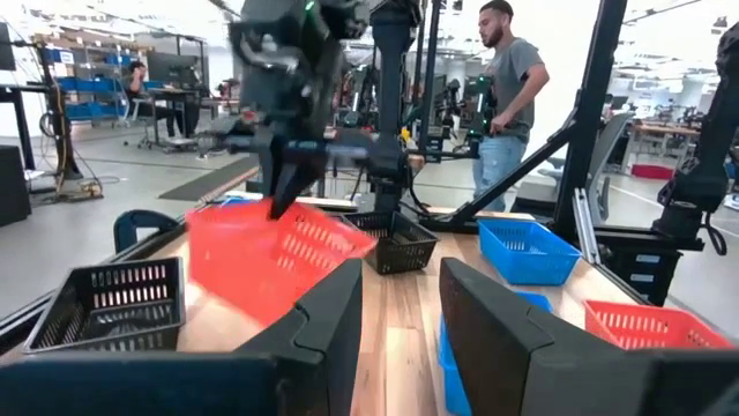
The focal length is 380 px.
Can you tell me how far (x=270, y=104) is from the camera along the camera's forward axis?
1.000 ft

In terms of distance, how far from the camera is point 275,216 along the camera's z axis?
0.32 metres

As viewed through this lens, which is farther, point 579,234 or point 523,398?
point 579,234

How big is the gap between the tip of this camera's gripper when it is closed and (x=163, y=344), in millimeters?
304

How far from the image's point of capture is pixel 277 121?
0.31 metres

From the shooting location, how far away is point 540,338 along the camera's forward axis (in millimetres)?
62

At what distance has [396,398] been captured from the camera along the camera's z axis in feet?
1.07

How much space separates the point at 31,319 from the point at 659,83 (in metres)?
5.21

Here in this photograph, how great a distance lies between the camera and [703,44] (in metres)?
3.80

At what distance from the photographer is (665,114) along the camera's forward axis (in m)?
4.06

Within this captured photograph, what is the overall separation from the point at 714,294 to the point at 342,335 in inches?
119.53

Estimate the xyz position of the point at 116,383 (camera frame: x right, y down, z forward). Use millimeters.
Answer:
(-25, 16, 36)

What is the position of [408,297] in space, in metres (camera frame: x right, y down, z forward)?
(0.047, 0.113, 0.494)

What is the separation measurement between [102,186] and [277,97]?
4090 millimetres

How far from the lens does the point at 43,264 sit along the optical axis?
2.18 metres

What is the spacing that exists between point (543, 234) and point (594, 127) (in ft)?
0.78

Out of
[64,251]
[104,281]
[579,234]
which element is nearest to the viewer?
[104,281]

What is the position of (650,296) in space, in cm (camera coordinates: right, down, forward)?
(57.0, 17.4, 75.8)

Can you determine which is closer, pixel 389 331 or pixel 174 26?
pixel 389 331

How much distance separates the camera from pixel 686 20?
3755mm

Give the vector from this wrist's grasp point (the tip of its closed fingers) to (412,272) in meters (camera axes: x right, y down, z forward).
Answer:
(0.051, 0.072, 0.456)

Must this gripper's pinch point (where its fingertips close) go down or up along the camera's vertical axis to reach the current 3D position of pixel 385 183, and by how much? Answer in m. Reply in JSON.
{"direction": "up", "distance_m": 0.074}

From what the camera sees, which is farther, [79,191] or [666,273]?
[79,191]

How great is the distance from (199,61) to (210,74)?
196mm

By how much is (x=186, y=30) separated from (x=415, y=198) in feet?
16.41

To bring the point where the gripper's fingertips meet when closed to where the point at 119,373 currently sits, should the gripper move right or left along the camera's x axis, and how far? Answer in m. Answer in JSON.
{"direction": "left", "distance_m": 0.034}

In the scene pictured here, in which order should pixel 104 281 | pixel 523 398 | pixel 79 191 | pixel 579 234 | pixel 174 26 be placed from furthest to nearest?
pixel 174 26 → pixel 79 191 → pixel 579 234 → pixel 104 281 → pixel 523 398
